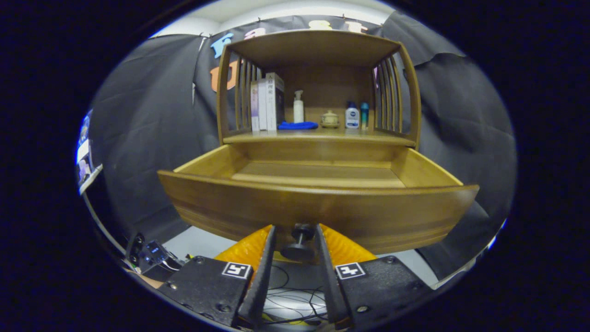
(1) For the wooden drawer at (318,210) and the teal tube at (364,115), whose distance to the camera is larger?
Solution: the teal tube
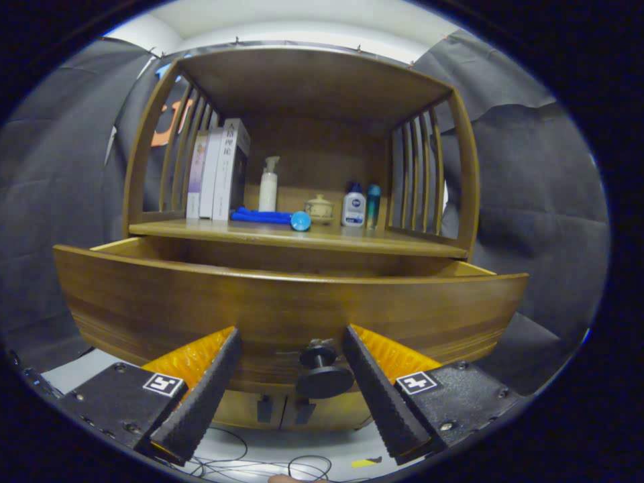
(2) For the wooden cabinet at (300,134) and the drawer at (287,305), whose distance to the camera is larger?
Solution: the wooden cabinet
